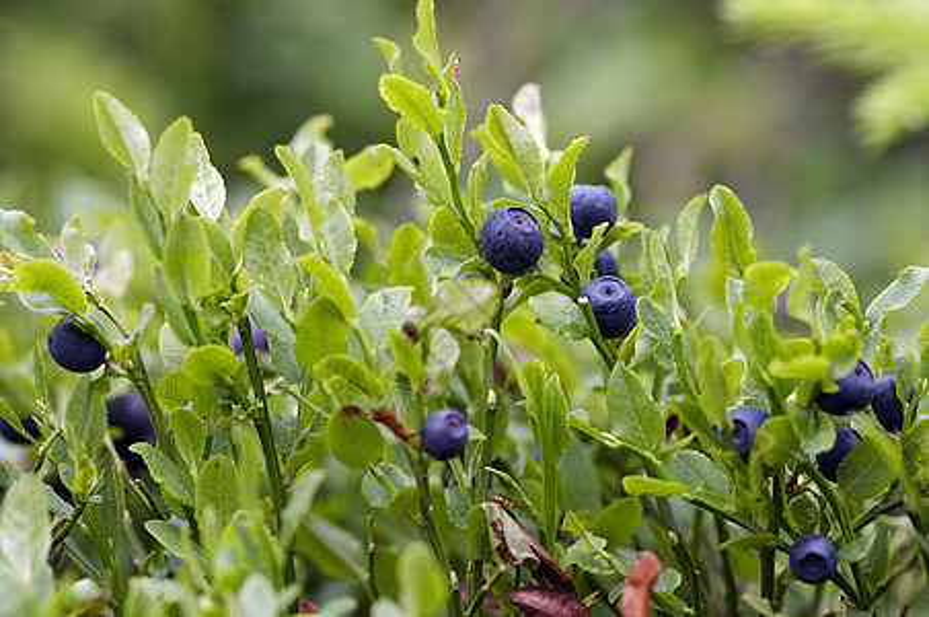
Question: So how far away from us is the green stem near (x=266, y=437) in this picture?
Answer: 7.0 inches

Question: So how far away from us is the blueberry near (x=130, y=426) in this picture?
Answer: 8.8 inches

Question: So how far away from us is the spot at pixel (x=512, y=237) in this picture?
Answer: 6.9 inches

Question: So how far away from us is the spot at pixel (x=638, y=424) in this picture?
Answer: 6.9 inches

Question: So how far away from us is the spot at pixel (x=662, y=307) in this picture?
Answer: 7.2 inches

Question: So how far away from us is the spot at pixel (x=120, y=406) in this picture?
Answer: 8.8 inches

